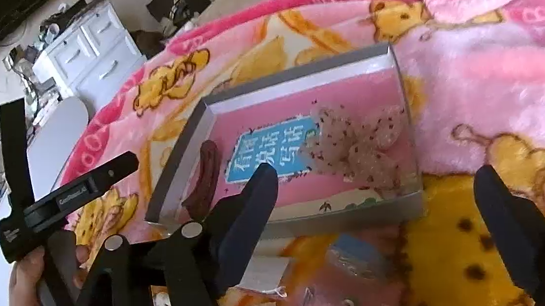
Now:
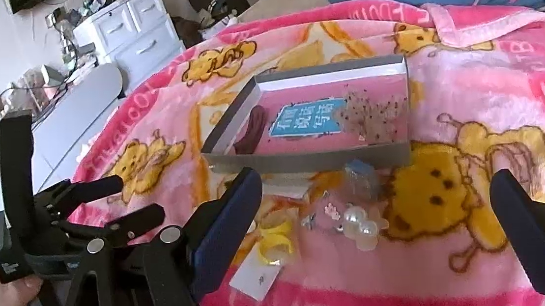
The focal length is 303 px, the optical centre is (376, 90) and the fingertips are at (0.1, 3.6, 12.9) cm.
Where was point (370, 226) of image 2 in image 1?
out of view
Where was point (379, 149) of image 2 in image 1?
[376, 208]
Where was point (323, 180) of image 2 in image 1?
[302, 256]
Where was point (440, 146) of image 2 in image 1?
[464, 178]
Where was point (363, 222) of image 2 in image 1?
out of view
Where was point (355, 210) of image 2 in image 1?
out of view
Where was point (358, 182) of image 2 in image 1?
[354, 270]
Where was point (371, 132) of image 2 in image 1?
[360, 172]
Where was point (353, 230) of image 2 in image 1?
out of view
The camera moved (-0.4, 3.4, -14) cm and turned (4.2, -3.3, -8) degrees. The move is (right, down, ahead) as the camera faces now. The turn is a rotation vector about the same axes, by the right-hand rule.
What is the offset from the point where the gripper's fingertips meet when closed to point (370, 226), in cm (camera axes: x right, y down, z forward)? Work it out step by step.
In image 1: out of view, so can't triangulate
Estimated depth ≈ 26.3 cm
Right of the camera ≈ -0.5 cm
Down from the camera ≈ 12.7 cm
From the fingertips = (right, down, depth) - fingertips = (-0.5, 12.7, 26.3) - (0.1, 3.6, 12.9) = (-0.6, 9.1, 13.4) cm
Is that point where the fingertips would close? no
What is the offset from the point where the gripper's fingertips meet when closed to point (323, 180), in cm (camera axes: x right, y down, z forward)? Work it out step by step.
In image 1: (302, 256)
Lens distortion: too large to triangulate
Estimated depth ≈ 36.0 cm
Right of the camera ≈ -6.6 cm
Down from the camera ≈ 11.2 cm
From the fingertips = (right, down, depth) - fingertips = (-6.6, 11.2, 36.0) - (0.1, 3.6, 12.9) = (-6.7, 7.6, 23.1) cm
Is that point where the fingertips would close? no
